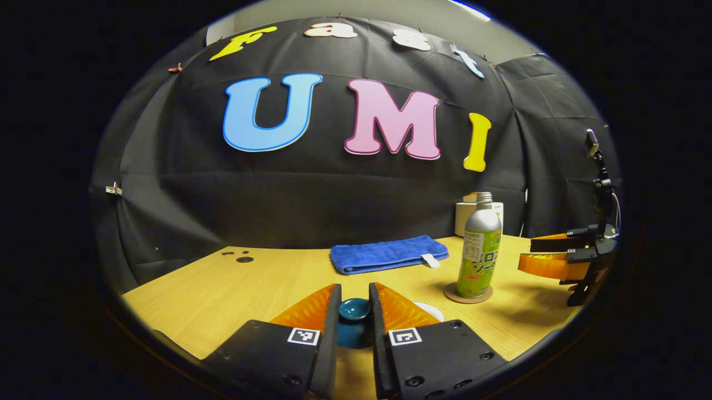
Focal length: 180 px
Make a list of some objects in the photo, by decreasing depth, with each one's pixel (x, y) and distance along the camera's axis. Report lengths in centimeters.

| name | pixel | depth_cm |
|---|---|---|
| white box | [463, 210] | 67.7 |
| yellow letter I | [474, 161] | 64.9 |
| pink letter M | [374, 101] | 50.9 |
| blue towel | [347, 259] | 44.9 |
| blue letter U | [241, 131] | 43.1 |
| round coaster | [450, 291] | 25.6 |
| green bottle | [483, 230] | 19.9 |

